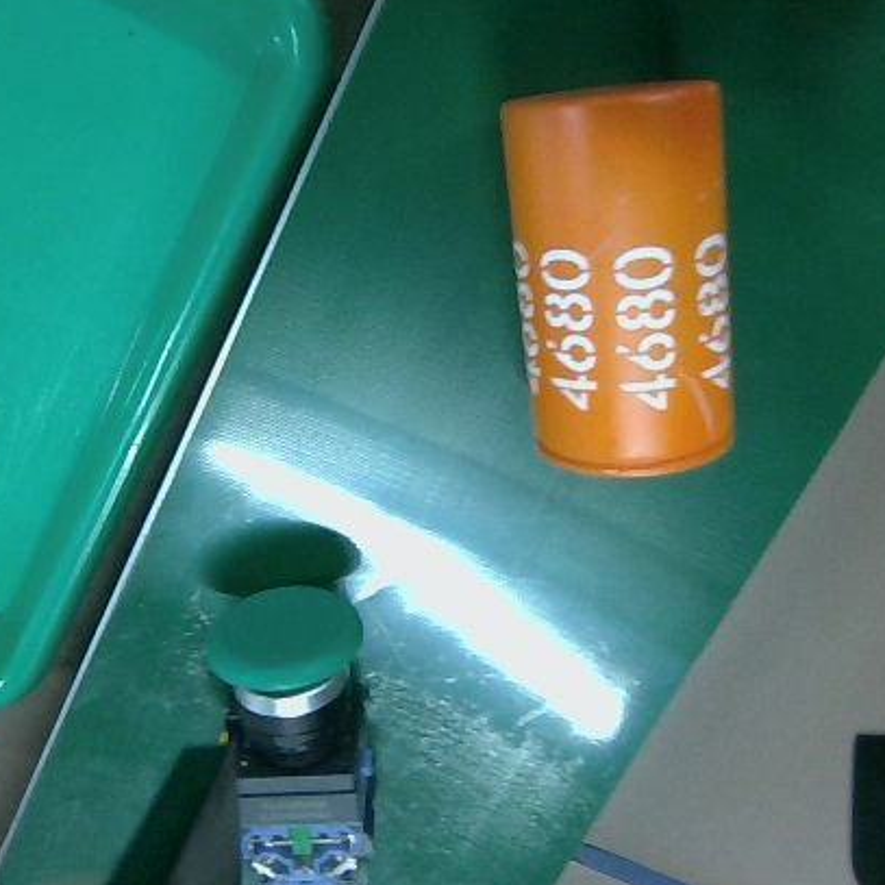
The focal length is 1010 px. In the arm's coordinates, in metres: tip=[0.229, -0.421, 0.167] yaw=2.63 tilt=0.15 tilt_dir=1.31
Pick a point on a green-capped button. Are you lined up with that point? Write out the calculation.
Green-capped button: at (288, 638)
Going straight down, the gripper lands at: (493, 516)
Error right in the picture ≈ -0.052 m
Error up in the picture ≈ -0.024 m
Picture right, in the arm's axes = (cos(yaw), sin(yaw)) = (cos(2.63), sin(2.63)) = (-0.872, 0.490)
Picture up, in the arm's axes = (-sin(yaw), cos(yaw)) = (-0.490, -0.872)
Move = error right × picture right + error up × picture up = -0.052 × (-0.872, 0.490) + (-0.024) × (-0.490, -0.872) = (0.057, -0.005) m
New position = tip + move = (0.229, -0.421) + (0.057, -0.005) = (0.286, -0.426) m
Length of the move = √(0.057² + (-0.005)²) = 0.057 m
Lined up (within 0.02 m)? 0.057 ≥ 0.02, so no
